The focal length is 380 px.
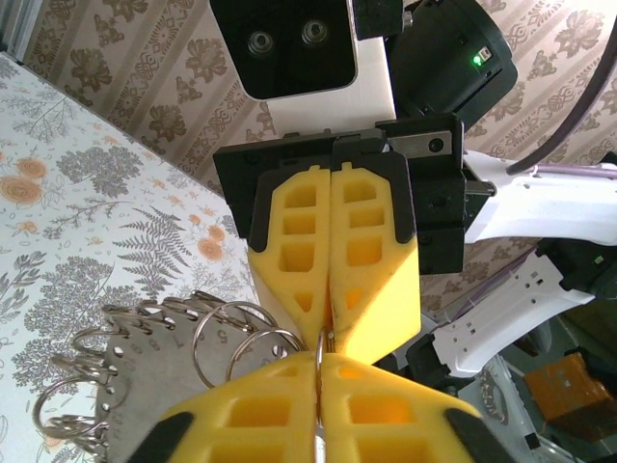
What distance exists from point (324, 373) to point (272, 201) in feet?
0.21

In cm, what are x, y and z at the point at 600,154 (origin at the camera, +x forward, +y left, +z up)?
(68.6, -53.2, 14.3)

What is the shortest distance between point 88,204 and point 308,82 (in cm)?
43.1

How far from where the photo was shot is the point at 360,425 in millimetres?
60

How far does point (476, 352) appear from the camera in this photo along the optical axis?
48.5cm

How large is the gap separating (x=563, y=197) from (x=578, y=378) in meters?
3.38

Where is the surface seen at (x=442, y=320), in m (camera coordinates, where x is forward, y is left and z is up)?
(0.918, -0.322, -0.217)

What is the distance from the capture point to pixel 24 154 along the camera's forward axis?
1.475 feet

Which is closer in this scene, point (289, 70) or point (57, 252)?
point (289, 70)

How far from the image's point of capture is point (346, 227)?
0.11m

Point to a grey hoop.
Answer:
[115,380]

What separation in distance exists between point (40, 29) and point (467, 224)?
0.69 meters

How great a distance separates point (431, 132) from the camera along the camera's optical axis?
0.15 meters

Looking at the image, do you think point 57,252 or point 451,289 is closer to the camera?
point 57,252

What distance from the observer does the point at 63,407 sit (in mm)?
315

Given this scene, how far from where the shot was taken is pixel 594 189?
1.009ft

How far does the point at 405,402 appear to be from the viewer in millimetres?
69

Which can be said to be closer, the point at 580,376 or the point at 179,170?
the point at 179,170
